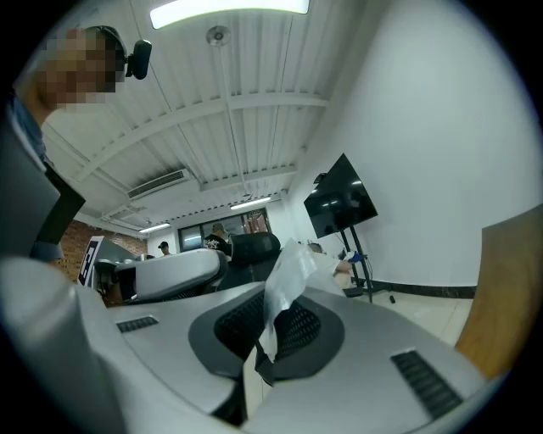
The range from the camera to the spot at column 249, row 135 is 6.1 feet.
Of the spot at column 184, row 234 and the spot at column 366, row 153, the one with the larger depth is the spot at column 184, row 234.
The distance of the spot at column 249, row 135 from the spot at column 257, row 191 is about 6.2 feet.
